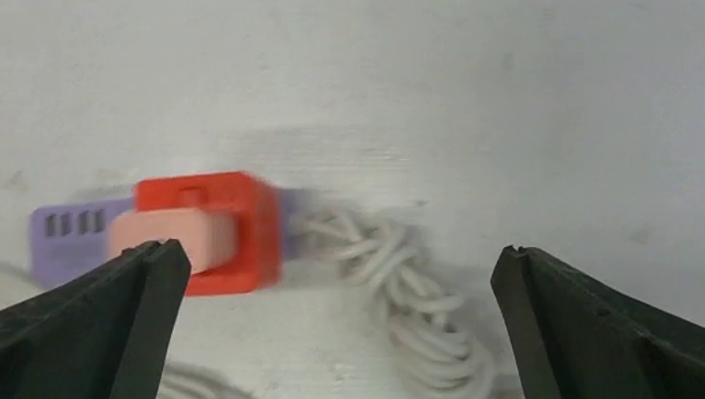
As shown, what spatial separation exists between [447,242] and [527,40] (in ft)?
0.441

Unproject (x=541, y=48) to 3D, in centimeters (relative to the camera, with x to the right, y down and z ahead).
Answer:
(11.6, -9.3, 36.0)

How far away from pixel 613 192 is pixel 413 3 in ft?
0.554

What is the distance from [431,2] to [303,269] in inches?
7.36

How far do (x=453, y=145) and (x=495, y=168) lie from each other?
2.9cm

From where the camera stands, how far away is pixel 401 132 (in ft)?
1.211

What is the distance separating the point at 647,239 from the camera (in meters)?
0.351

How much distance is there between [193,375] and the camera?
1.243 feet

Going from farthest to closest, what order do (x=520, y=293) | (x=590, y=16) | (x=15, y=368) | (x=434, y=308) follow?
1. (x=590, y=16)
2. (x=434, y=308)
3. (x=520, y=293)
4. (x=15, y=368)

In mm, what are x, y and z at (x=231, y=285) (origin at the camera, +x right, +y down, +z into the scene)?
(-58, 41, 285)

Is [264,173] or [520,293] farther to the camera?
[264,173]

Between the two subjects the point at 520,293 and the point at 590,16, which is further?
the point at 590,16

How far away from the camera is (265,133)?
378 mm

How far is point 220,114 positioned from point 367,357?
0.180 meters

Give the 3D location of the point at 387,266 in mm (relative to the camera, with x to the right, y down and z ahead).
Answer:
(20, 37, 329)

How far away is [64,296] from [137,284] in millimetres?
18

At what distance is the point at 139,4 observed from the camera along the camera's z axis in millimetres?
390

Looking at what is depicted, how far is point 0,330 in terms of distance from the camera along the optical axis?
89 mm

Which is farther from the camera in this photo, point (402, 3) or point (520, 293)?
point (402, 3)

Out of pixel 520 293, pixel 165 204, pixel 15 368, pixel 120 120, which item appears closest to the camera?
pixel 15 368

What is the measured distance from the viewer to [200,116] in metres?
0.384

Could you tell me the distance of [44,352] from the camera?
3.38 inches

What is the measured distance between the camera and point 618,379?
0.085 m
